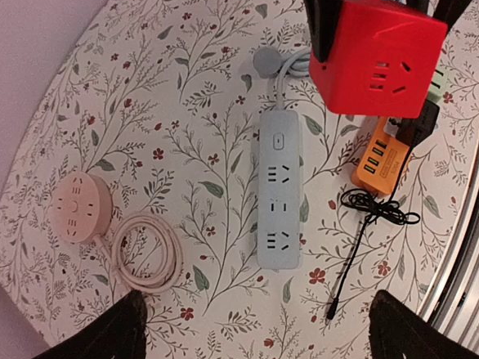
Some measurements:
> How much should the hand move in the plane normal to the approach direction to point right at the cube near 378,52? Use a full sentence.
The sideways and vertical offset from the gripper's axis to the cube near 378,52 is 58 mm right and 87 mm up.
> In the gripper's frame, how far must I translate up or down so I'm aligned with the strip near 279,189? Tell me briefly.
Go 56 mm down.
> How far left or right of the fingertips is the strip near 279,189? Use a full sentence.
The side-to-side move that centers the gripper on the strip near 279,189 is 21 mm right.
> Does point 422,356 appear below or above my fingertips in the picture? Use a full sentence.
In the picture, point 422,356 is below the fingertips.
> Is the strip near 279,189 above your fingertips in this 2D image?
Yes.
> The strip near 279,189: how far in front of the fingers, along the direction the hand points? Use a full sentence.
The forward offset of the strip near 279,189 from the gripper's fingertips along the gripper's pointing direction is 192 mm.
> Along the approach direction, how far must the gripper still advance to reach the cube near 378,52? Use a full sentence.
The approach-axis offset between the TCP and the cube near 378,52 is 69 mm.
